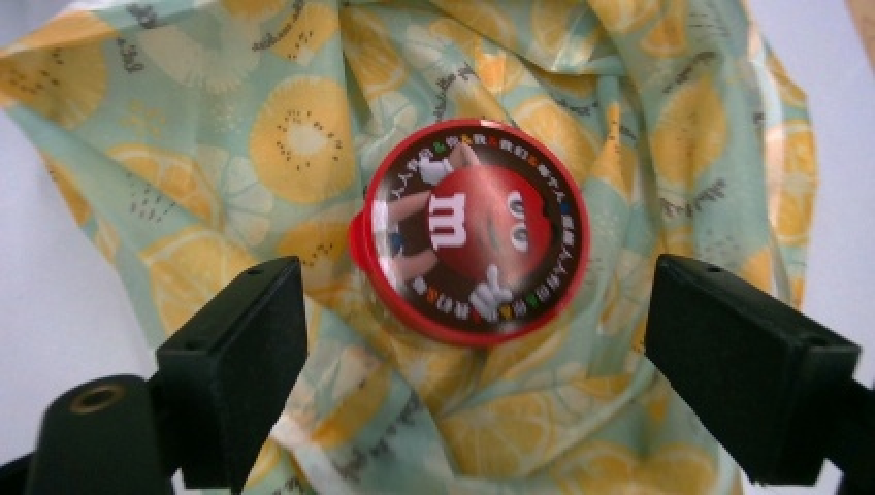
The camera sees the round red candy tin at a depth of 12 centimetres.
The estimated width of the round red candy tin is 6 centimetres.
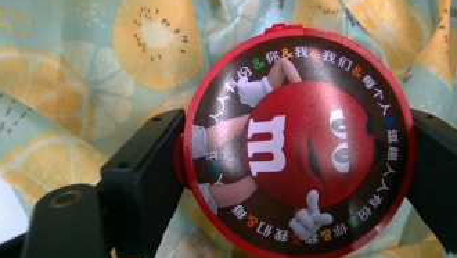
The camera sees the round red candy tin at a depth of 8 centimetres.
